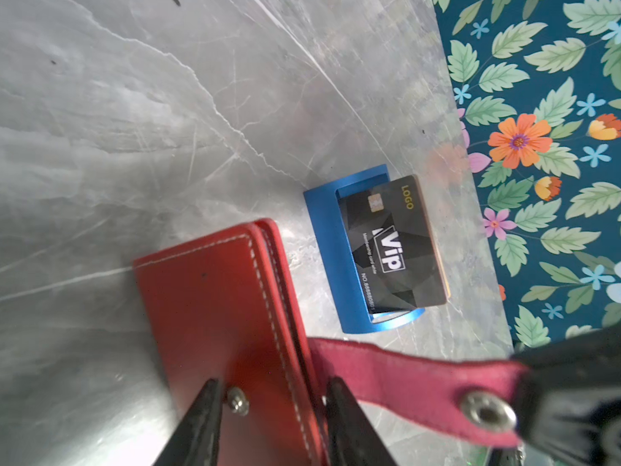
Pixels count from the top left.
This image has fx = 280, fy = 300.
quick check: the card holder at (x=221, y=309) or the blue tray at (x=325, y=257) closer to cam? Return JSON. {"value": "card holder"}
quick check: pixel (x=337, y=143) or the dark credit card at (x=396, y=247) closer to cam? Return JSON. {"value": "dark credit card at (x=396, y=247)"}
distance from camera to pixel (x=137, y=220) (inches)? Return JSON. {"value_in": 4.8}
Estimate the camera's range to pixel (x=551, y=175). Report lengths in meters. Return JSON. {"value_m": 0.559}
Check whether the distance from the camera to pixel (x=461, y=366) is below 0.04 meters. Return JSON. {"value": false}
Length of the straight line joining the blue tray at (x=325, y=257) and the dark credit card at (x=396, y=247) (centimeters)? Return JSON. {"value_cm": 5.0}
